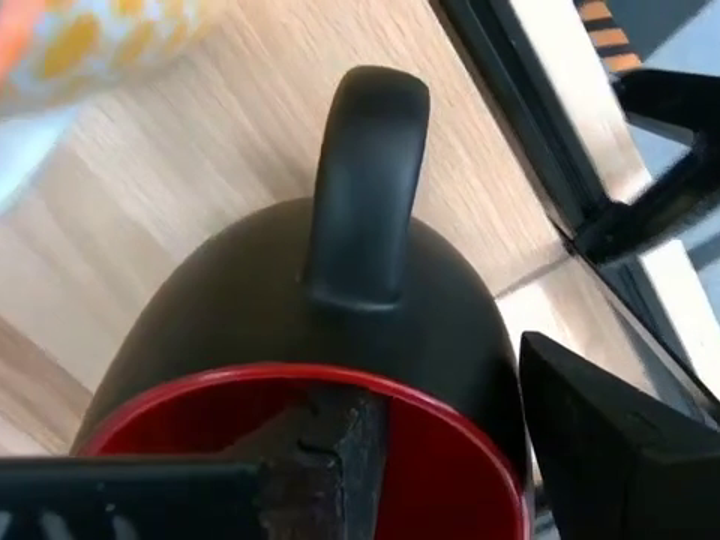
Operator: How far away from the viewer does pixel column 383, row 348 sit, in millimeters? No need to be exact.
Robot: About 82 mm.
Operator: Calculate the distance from the handle seen at column 368, row 179 to pixel column 477, row 47. I need it in millimeters. No need to be exact.
Robot: About 116 mm.
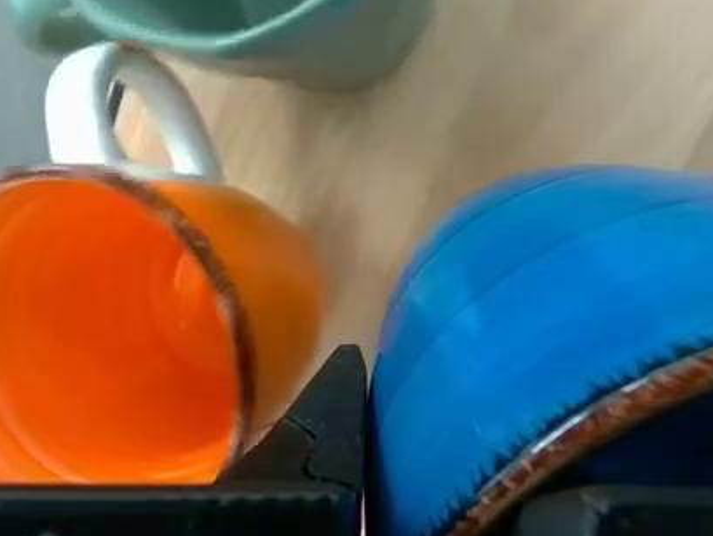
Operator: How far away from the viewer does the orange mug seen at column 103, row 341 sit, in millimeters? No need to be exact.
Robot: About 162 mm.
Operator: Calculate the distance from the orange mug seen at column 103, row 341 to pixel column 291, row 49. I need it in millimeters. No need to be exact.
Robot: About 101 mm.
